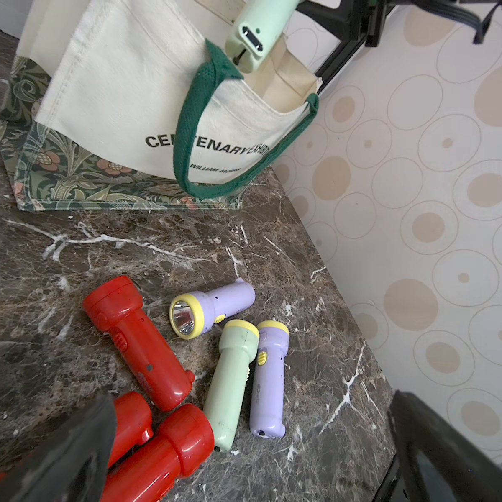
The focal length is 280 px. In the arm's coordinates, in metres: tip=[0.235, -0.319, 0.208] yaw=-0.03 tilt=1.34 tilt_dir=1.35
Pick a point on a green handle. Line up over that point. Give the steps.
Green handle: pixel (215, 70)
Where the gripper would land: (75, 488)
Gap right in the image ≈ -0.052 m, after correcting for the viewing angle (in raw pixels, the point is right of the landing spot)
Gap up in the image ≈ 0.191 m
Image right, in the arm's axes = (cos(yaw), sin(yaw)) = (cos(-0.03), sin(-0.03)) = (1.000, -0.030)
Image up, in the arm's axes = (-sin(yaw), cos(yaw)) = (0.030, 1.000)
Move = gap right × image right + gap up × image up = -0.052 × (1.000, -0.030) + 0.191 × (0.030, 1.000) = (-0.046, 0.193) m
Target = tip + move = (0.235, -0.319) + (-0.046, 0.193) = (0.189, -0.126) m
Length of the move = √((-0.046)² + 0.193²) = 0.198 m
Lined up already (within 0.02 m)? 0.198 ≥ 0.02, so no
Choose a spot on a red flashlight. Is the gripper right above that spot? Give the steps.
Red flashlight: pixel (114, 304)
Where the gripper would land: (75, 488)
Gap right in the image ≈ -0.027 m, after correcting for the viewing angle (in raw pixels, the point is right of the landing spot)
Gap up in the image ≈ 0.113 m
Image right, in the arm's axes = (cos(yaw), sin(yaw)) = (cos(-0.03), sin(-0.03)) = (1.000, -0.030)
Image up, in the arm's axes = (-sin(yaw), cos(yaw)) = (0.030, 1.000)
Move = gap right × image right + gap up × image up = -0.027 × (1.000, -0.030) + 0.113 × (0.030, 1.000) = (-0.024, 0.114) m
Target = tip + move = (0.235, -0.319) + (-0.024, 0.114) = (0.211, -0.205) m
Length of the move = √((-0.024)² + 0.114²) = 0.116 m
Lined up (within 0.02 m)? 0.116 ≥ 0.02, so no
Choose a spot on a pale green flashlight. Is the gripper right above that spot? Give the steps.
Pale green flashlight: pixel (240, 333)
Where the gripper would land: (75, 488)
Gap right in the image ≈ 0.109 m
Gap up in the image ≈ 0.136 m
Image right, in the arm's axes = (cos(yaw), sin(yaw)) = (cos(-0.03), sin(-0.03)) = (1.000, -0.030)
Image up, in the arm's axes = (-sin(yaw), cos(yaw)) = (0.030, 1.000)
Move = gap right × image right + gap up × image up = 0.109 × (1.000, -0.030) + 0.136 × (0.030, 1.000) = (0.113, 0.133) m
Target = tip + move = (0.235, -0.319) + (0.113, 0.133) = (0.348, -0.186) m
Length of the move = √(0.113² + 0.133²) = 0.175 m
Lined up (within 0.02 m)? 0.175 ≥ 0.02, so no
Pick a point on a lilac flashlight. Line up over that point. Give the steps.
Lilac flashlight: pixel (273, 333)
Where the gripper would land: (75, 488)
Gap right in the image ≈ 0.161 m
Gap up in the image ≈ 0.156 m
Image right, in the arm's axes = (cos(yaw), sin(yaw)) = (cos(-0.03), sin(-0.03)) = (1.000, -0.030)
Image up, in the arm's axes = (-sin(yaw), cos(yaw)) = (0.030, 1.000)
Move = gap right × image right + gap up × image up = 0.161 × (1.000, -0.030) + 0.156 × (0.030, 1.000) = (0.166, 0.151) m
Target = tip + move = (0.235, -0.319) + (0.166, 0.151) = (0.401, -0.168) m
Length of the move = √(0.166² + 0.151²) = 0.224 m
Lined up already (within 0.02 m)? 0.224 ≥ 0.02, so no
